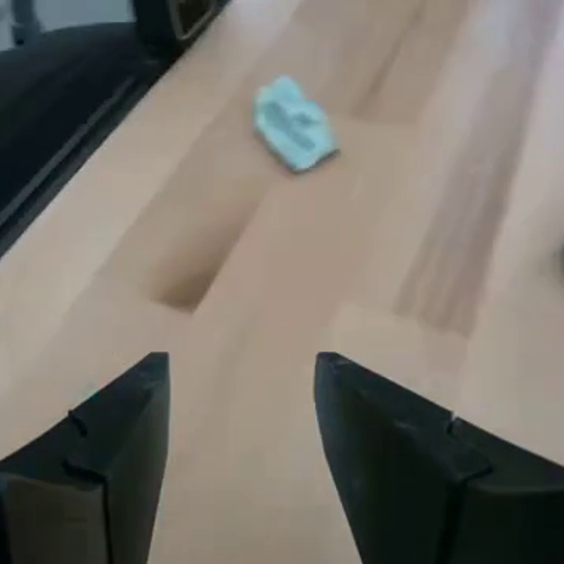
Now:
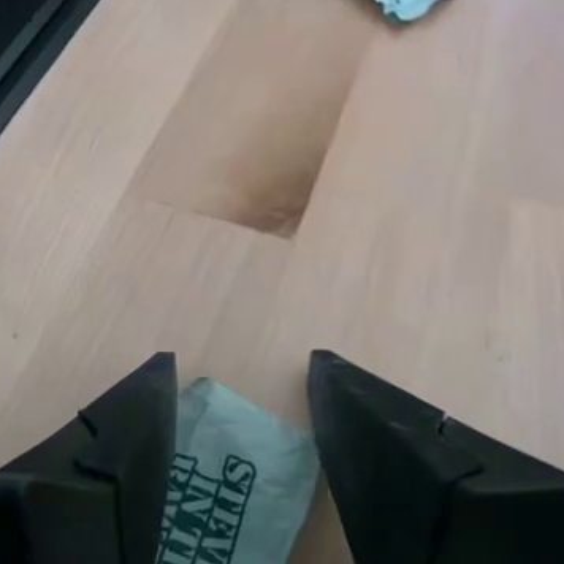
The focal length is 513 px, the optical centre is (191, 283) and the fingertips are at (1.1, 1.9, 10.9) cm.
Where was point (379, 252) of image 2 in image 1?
[242, 332]
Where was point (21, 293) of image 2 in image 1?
[21, 337]
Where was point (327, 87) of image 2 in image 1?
[234, 214]
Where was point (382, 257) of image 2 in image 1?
[245, 336]
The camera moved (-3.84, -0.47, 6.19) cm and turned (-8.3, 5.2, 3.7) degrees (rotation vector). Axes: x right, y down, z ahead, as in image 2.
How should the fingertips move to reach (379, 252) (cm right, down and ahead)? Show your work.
Same point in image 1: (242, 332)
Lens distortion: small
With the camera's turn undone = (242, 332) rotated by (8.3, -5.2, -3.7) degrees = (196, 256)
Parallax in x = 196 - 379 = -183 px
Pixels from centre = 196 - 191 = 5 px
Depth = (focal length * move right - pixels from centre * move ahead) / parallax = (513 * (-3.84) - 5 * 6.19) / (-183) = (-1969.92 - 30.95) / (-183) = -2000.87 / (-183) = 10.9 cm
Right of the camera = (x - centre x) * depth / focal length = (379 - 191) * 10.9 / 513 = 4.0 cm
Down from the camera = (y - centre y) * depth / focal length = (252 - 283) * 10.9 / 513 = -0.7 cm
Offset = (right, down, depth) - fingertips = (4.0, -0.7, 10.9) - (1.1, 1.9, 10.9) = (2.9, -2.6, 0.0) cm
Would closing now pinch that exact spot? no
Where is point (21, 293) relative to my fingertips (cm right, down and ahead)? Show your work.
Same point in image 1: (21, 337)
Lens distortion: small
With the camera's turn undone = (21, 337) rotated by (8.3, -5.2, -3.7) degrees = (-30, 276)
Parallax in x = -30 - 21 = -51 px
Pixels from centre = -30 - 191 = -221 px
Depth = (focal length * move right - pixels from centre * move ahead) / parallax = (513 * (-3.84) - (-221) * 6.19) / (-51) = (-1969.92 - (-1367.99)) / (-51) = -601.93 / (-51) = 11.8 cm
Right of the camera = (x - centre x) * depth / focal length = (21 - 191) * 11.8 / 513 = -3.9 cm
Down from the camera = (y - centre y) * depth / focal length = (293 - 283) * 11.8 / 513 = 0.2 cm
Offset = (right, down, depth) - fingertips = (-3.9, 0.2, 11.8) - (1.1, 1.9, 10.9) = (-5.0, -1.7, 0.9) cm
Would closing now pinch that exact spot? maybe
